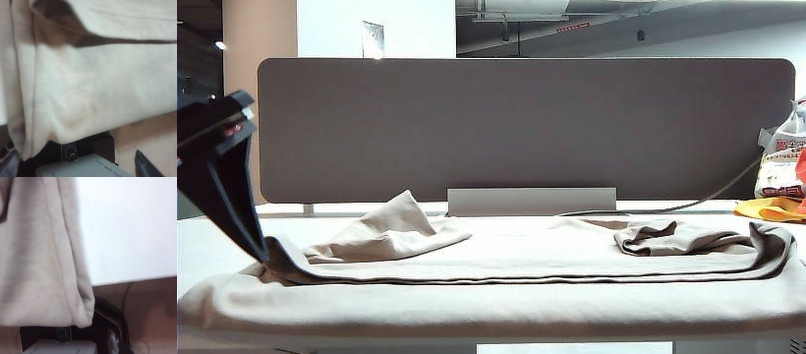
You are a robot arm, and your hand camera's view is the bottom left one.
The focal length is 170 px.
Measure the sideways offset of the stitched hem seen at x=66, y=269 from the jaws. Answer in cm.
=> right by 0.6
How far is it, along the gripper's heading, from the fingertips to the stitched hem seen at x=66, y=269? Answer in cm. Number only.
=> 4.0
